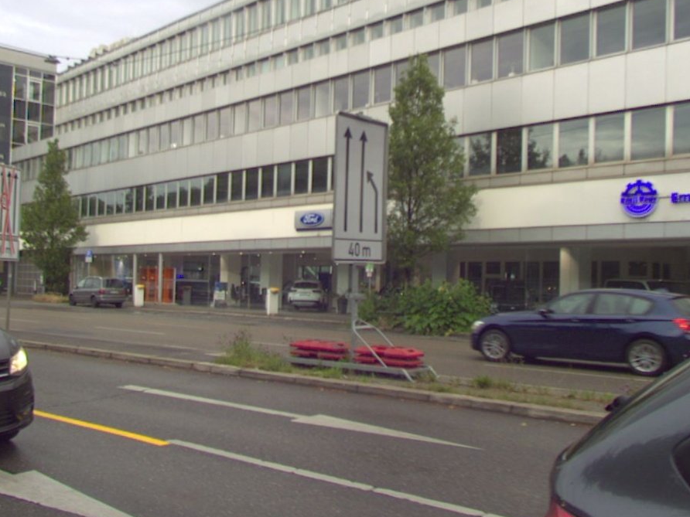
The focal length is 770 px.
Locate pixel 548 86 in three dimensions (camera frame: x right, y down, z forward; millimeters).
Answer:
(6980, -5790, 27592)

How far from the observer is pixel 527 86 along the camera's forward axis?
2812 cm

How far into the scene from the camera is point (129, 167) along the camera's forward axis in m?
47.6

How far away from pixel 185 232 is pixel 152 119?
7.89 meters

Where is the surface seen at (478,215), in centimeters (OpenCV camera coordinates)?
(487, -153, 2925)

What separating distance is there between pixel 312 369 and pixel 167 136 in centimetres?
4061

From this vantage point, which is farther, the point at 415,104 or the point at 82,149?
the point at 82,149

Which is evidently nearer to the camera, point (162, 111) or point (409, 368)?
point (409, 368)

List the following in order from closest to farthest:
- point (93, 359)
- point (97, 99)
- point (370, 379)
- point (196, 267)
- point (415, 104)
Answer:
point (370, 379)
point (93, 359)
point (415, 104)
point (97, 99)
point (196, 267)

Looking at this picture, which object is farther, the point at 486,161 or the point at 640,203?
the point at 486,161

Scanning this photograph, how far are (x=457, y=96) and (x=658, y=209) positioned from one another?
8.92m

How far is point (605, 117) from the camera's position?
28690 mm

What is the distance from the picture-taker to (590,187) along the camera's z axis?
26.3m

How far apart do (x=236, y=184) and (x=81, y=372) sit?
33.0m

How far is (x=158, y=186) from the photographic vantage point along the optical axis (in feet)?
159

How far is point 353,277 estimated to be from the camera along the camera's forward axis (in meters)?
39.2

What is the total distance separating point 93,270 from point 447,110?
3265 centimetres

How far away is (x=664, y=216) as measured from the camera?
24.6 metres

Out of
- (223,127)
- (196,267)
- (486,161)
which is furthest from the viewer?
(196,267)

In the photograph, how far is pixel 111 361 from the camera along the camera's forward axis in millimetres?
12290

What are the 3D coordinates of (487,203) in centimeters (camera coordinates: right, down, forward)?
(517, -197, 2900)

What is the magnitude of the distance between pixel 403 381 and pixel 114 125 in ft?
142

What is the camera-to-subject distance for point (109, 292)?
42392 millimetres
